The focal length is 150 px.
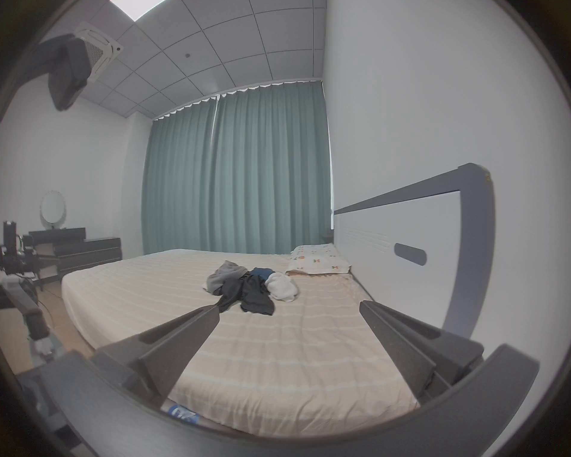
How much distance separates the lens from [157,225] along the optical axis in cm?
224.1

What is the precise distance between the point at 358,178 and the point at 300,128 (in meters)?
1.515

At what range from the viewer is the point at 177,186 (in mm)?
2148

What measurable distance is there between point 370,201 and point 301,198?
1322 millimetres

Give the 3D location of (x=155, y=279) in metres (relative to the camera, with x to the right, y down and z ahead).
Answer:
(-0.836, 0.326, 0.786)

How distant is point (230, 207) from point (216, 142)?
104.8 cm

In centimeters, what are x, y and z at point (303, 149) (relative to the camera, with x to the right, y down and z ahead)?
(23.7, -103.4, 188.9)

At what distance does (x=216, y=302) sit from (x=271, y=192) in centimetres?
155.7

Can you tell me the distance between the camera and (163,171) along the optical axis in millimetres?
2173

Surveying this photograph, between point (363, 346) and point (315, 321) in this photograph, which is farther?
point (315, 321)

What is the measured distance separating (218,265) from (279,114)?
6.872ft

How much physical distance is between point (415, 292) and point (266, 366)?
0.431 meters

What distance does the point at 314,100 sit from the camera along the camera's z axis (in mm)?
1812

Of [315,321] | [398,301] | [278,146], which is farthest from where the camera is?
[278,146]

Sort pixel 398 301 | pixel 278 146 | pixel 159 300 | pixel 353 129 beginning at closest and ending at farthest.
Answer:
pixel 398 301, pixel 159 300, pixel 353 129, pixel 278 146

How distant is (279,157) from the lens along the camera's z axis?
75.74 inches

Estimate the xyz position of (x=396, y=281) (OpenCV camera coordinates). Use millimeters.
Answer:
(357, 170, 416)

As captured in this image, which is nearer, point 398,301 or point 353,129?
point 398,301

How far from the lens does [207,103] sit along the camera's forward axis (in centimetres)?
201.6

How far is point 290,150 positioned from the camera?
190.9 cm

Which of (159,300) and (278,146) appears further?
(278,146)

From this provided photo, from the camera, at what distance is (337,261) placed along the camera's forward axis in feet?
3.297

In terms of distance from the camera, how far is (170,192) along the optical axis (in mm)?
2170
